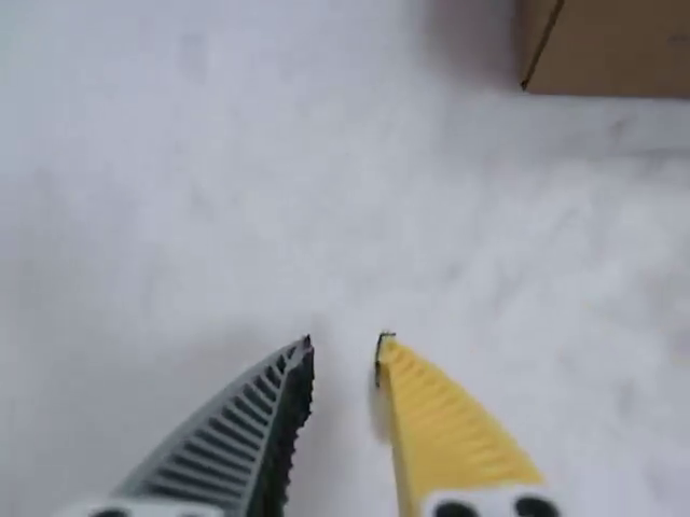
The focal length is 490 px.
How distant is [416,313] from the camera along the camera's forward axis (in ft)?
0.498

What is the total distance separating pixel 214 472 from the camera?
8.4 centimetres

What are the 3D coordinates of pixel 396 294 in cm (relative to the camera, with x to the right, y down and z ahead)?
(1.6, 1.0, 15.4)

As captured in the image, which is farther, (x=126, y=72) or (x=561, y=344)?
(x=126, y=72)

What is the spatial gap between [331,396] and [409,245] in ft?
0.176

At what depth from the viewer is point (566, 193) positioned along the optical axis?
158 millimetres

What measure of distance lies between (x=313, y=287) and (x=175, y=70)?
0.336 ft

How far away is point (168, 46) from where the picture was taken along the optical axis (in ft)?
0.626

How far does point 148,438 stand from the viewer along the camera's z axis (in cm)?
14.9

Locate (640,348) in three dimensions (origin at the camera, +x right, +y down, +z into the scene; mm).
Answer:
(86, 25, 142)

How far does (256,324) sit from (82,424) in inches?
2.42

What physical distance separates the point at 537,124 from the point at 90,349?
6.53 inches

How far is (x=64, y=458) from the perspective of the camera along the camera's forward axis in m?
0.150

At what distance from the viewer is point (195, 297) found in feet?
0.525

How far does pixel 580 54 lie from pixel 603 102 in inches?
0.95

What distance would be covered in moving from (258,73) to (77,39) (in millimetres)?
79

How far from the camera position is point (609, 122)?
0.164 m

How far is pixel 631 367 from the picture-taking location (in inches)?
5.56

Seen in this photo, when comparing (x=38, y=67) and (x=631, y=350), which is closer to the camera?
(x=631, y=350)

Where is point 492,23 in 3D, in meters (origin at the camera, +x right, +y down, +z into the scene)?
(0.054, -0.088, 0.180)
